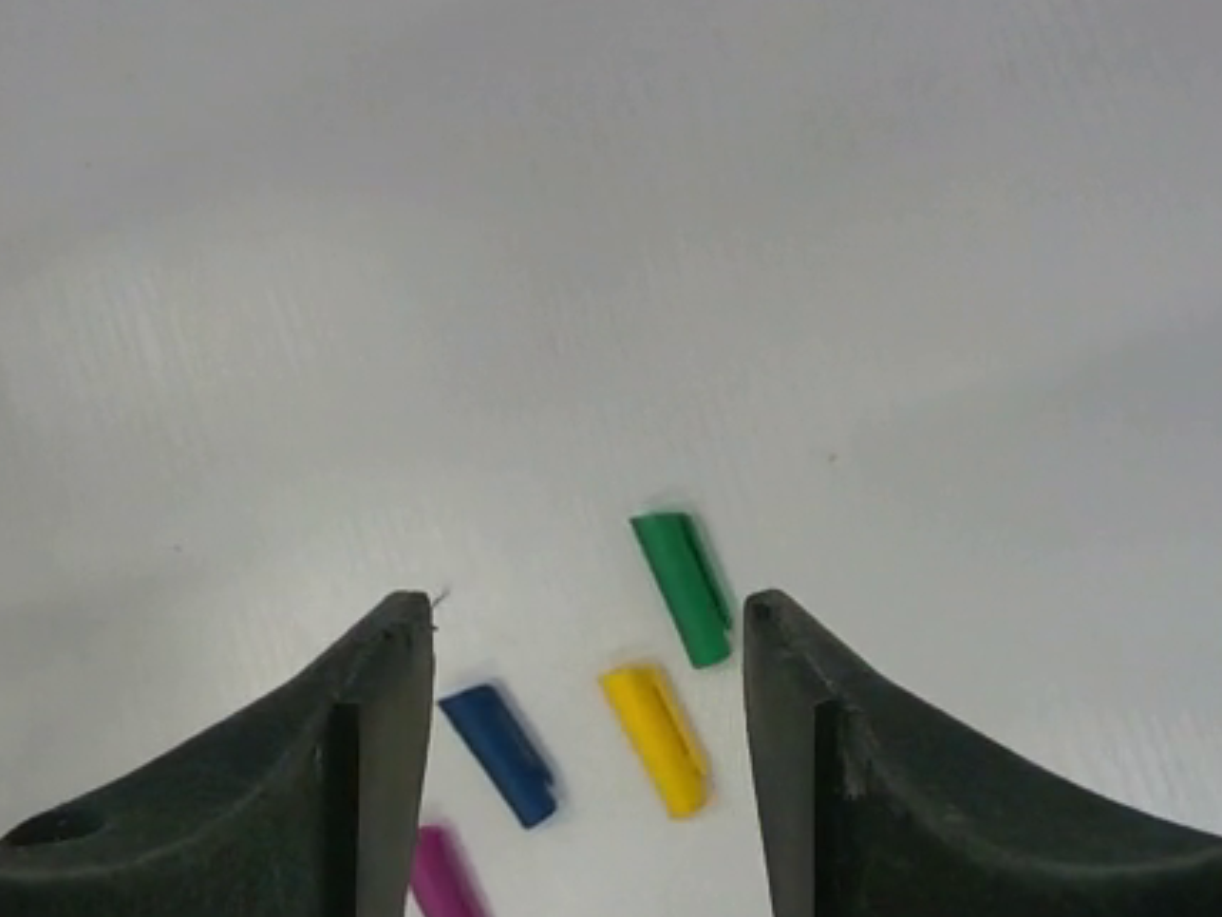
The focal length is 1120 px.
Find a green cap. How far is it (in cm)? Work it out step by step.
Position in the image: (673, 545)
Edge pixels: (659, 513), (723, 662)
Span in the image = sqrt((723 - 659)**2 + (662 - 513)**2) = 162 px
Real span ~ 4.1 cm
Depth = focal length * real span / span in the image = 1120 * 4.1 / 162 = 28.3 cm
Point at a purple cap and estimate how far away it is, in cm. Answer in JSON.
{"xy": [440, 872], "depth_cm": 30.2}
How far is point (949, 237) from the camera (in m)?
0.273
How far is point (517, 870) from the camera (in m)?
0.304
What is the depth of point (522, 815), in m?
0.294
